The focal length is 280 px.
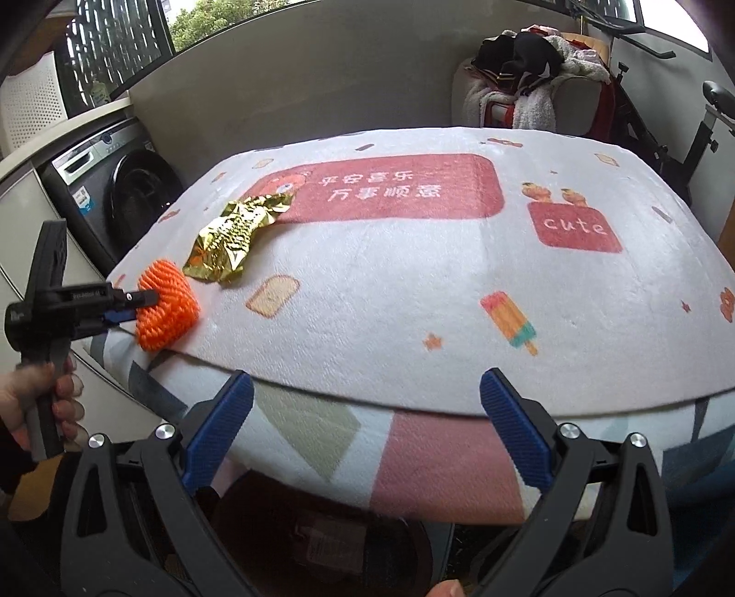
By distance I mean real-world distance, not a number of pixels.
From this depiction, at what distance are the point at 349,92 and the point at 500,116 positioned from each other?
0.616m

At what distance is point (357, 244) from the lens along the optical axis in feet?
0.834

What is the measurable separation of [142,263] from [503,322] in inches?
19.66

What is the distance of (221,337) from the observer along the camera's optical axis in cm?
21.1

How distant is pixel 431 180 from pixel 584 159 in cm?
27.1

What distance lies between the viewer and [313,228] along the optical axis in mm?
290

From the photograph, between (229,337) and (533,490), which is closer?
(533,490)

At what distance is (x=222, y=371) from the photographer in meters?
0.190

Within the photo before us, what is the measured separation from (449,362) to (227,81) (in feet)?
4.116

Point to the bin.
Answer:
(322, 547)

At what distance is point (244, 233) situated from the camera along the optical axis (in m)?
0.277

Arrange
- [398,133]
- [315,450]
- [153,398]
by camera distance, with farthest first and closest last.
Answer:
[398,133] > [153,398] > [315,450]

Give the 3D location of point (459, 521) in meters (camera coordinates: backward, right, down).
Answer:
(-0.107, 0.048, 0.120)

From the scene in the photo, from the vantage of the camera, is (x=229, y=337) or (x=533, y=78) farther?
(x=533, y=78)

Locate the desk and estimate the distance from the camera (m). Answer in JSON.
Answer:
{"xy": [460, 285], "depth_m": 0.197}

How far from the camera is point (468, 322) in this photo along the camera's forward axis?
175 mm

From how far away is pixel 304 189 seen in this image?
0.366m

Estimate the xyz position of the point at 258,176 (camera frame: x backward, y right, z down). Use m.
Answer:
(-0.463, -0.203, -0.218)

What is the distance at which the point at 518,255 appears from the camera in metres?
0.204
